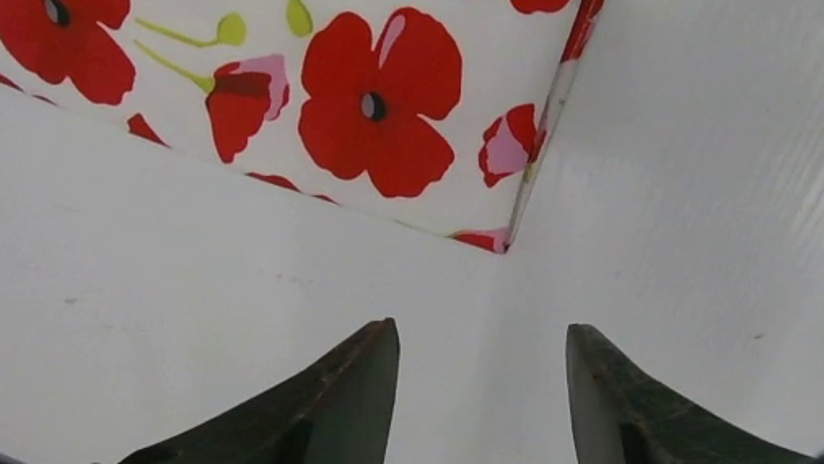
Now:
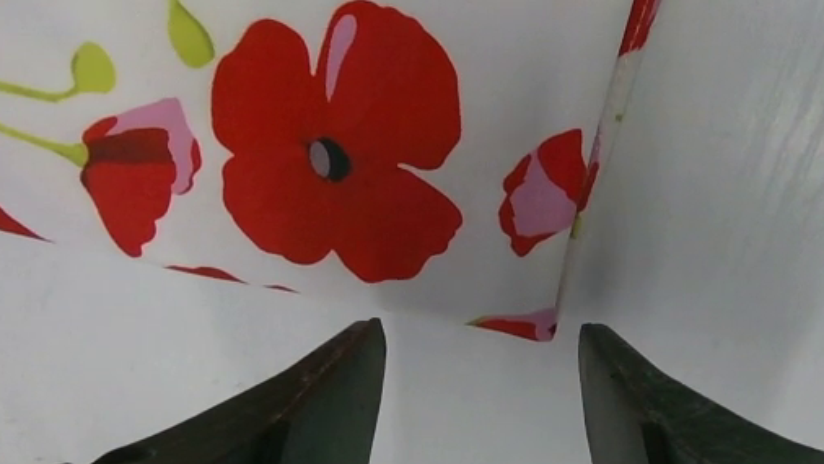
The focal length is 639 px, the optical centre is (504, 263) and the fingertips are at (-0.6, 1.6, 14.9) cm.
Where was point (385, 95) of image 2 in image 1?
[415, 68]
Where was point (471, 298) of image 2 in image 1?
[453, 216]
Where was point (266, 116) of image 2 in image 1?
[337, 73]
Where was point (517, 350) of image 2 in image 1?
[479, 259]
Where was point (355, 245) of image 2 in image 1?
[381, 168]
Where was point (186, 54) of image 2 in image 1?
[294, 27]
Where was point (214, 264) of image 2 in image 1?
[281, 174]
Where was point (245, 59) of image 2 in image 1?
[330, 35]
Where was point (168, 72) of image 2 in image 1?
[280, 37]
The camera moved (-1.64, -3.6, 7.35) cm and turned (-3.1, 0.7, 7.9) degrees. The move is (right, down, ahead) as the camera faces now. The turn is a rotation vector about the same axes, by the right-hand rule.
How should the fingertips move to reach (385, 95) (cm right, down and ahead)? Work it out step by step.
Same point in image 1: (415, 68)
Lens distortion: small
Corrected for the turn = (415, 68) rotated by (3.1, -0.7, -7.9) degrees = (376, 44)
Shift in y = 44 - 95 = -51 px
Pixels from centre = 44 - 263 = -219 px
Depth = (focal length × move down - pixels from centre × move ahead) / shift = (639 × (-3.6) - (-219) × 7.35) / (-51) = (-2300.4 - (-1609.65)) / (-51) = -690.75 / (-51) = 13.5 cm
Right of the camera = (x - centre x) × depth / focal length = (385 - 504) × 13.5 / 639 = -2.5 cm
Down from the camera = (y - centre y) × depth / focal length = (95 - 263) × 13.5 / 639 = -3.5 cm
From the fingertips = (right, down, depth) - fingertips = (-2.5, -3.5, 13.5) - (-0.6, 1.6, 14.9) = (-1.9, -5.1, -1.4) cm
Would the fingertips close on that exact spot? no
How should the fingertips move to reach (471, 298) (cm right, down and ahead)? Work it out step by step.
Same point in image 1: (453, 216)
Lens distortion: small
Corrected for the turn = (453, 216) rotated by (3.1, -0.7, -7.9) degrees = (436, 189)
Shift in y = 189 - 298 = -109 px
Pixels from centre = 189 - 263 = -74 px
Depth = (focal length × move down - pixels from centre × move ahead) / shift = (639 × (-3.6) - (-74) × 7.35) / (-109) = (-2300.4 - (-543.9)) / (-109) = -1756.5 / (-109) = 16.1 cm
Right of the camera = (x - centre x) × depth / focal length = (471 - 504) × 16.1 / 639 = -0.8 cm
Down from the camera = (y - centre y) × depth / focal length = (298 - 263) × 16.1 / 639 = 0.9 cm
From the fingertips = (right, down, depth) - fingertips = (-0.8, 0.9, 16.1) - (-0.6, 1.6, 14.9) = (-0.2, -0.7, 1.2) cm
Would the fingertips close on that exact spot? maybe
